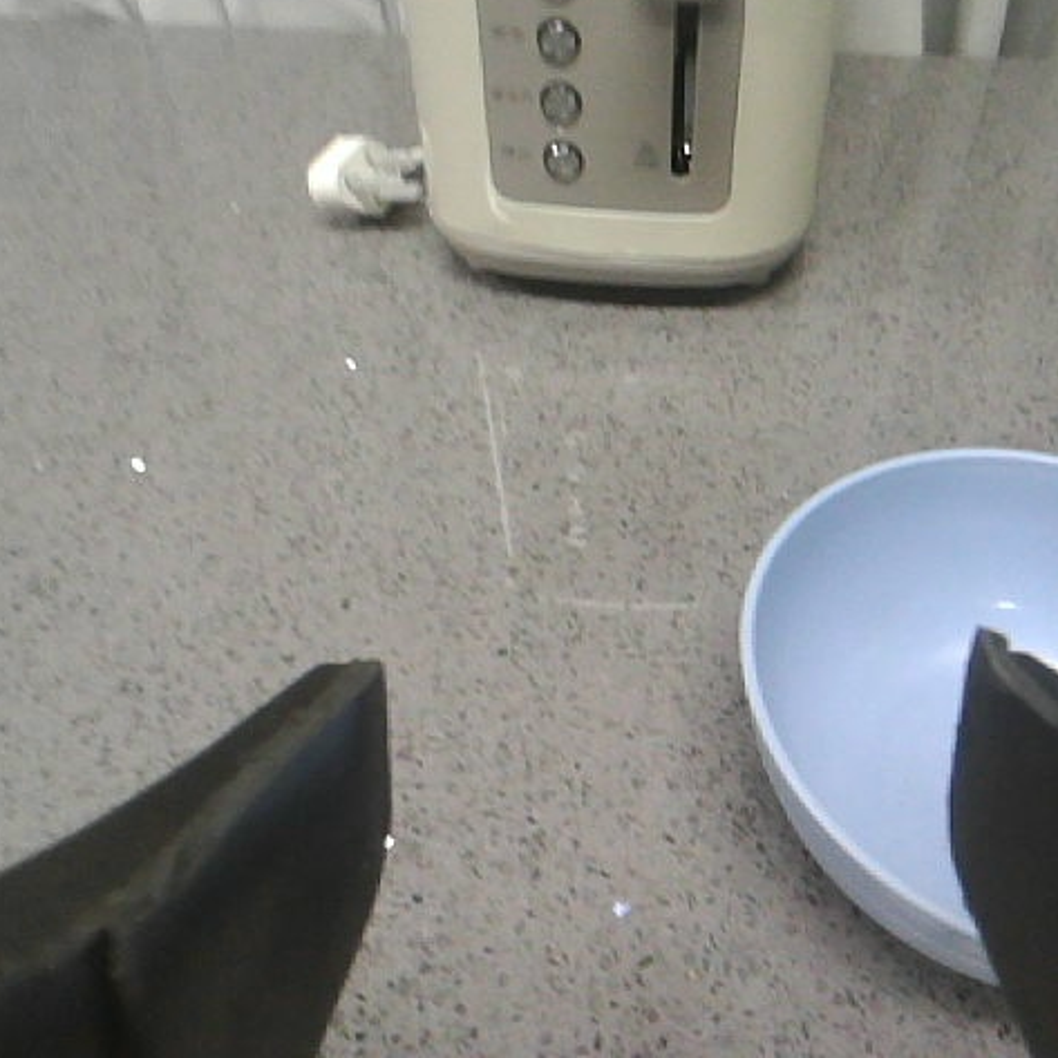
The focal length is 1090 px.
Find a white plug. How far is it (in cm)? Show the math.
Location: (361, 175)
Opposite edges: (359, 213), (375, 141)
Size in pixels = sqrt((375 - 359)^2 + (213 - 141)^2) = 74 px
True size ≈ 3.0 cm
Distance from the camera = focal length * true size / size in pixels = 1090 * 3.0 / 74 = 44.2 cm
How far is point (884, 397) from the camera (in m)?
0.387
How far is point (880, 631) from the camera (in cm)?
29.1
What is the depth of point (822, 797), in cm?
26.6
